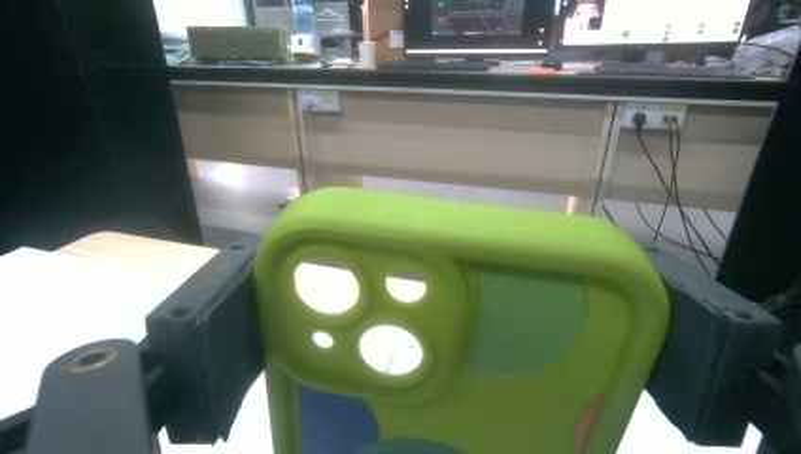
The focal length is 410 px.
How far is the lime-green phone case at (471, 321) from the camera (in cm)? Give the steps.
Actual span ≈ 7.8 cm
Edges: (259, 321), (667, 321)
Span in the image = 667 - 259 = 408 px
Distance from the camera = focal length × actual span / span in the image = 410 × 7.8 / 408 = 7.8 cm
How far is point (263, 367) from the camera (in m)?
0.087
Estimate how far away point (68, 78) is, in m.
1.231
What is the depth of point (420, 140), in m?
1.605
